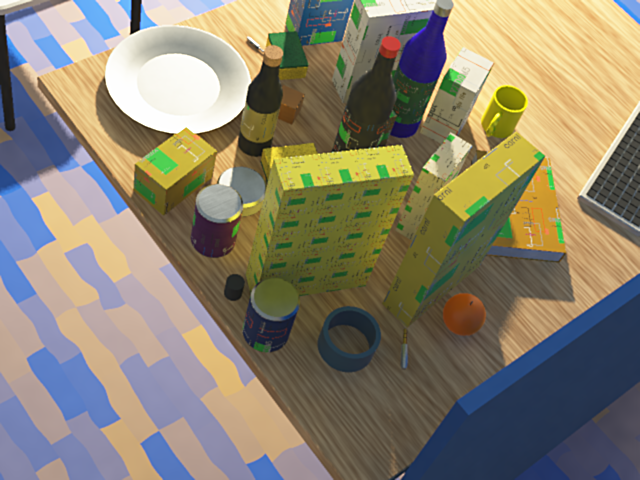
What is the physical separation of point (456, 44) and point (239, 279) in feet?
2.465

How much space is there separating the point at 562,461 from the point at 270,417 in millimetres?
738

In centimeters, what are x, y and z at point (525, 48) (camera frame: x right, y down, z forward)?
(42.1, -39.2, 204.7)

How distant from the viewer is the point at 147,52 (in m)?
1.835

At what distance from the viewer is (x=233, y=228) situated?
5.154ft

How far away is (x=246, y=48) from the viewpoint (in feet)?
6.232

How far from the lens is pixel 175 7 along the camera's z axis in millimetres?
3107

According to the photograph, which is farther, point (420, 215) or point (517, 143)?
point (420, 215)

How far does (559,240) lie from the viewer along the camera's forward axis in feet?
5.715

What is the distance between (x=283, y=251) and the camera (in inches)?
58.34

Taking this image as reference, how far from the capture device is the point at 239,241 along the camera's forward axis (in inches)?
65.14

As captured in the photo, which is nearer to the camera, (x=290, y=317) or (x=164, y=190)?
(x=290, y=317)

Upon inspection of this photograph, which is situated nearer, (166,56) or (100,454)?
(166,56)

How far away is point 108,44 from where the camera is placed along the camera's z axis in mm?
2971

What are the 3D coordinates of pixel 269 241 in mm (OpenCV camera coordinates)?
(-73, 2, 1449)

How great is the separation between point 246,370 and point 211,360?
9.0 centimetres

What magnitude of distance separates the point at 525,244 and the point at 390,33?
435mm
